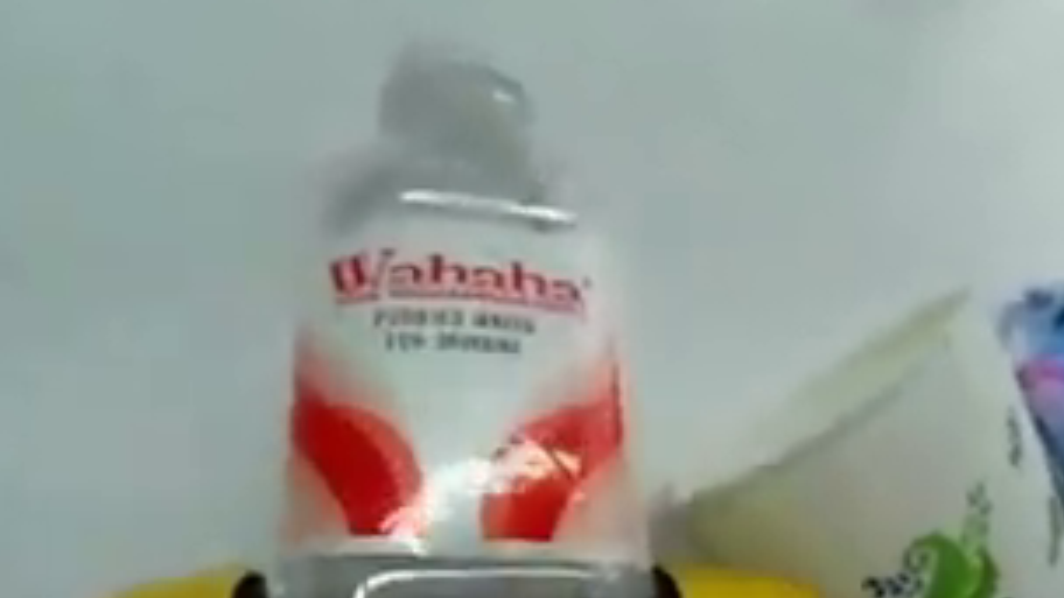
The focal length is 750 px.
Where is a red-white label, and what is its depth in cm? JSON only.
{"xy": [453, 424], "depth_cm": 9.1}
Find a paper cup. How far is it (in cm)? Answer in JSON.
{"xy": [904, 494], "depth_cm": 9.2}
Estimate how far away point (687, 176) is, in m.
0.205
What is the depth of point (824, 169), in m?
0.219
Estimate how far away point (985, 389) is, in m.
0.096
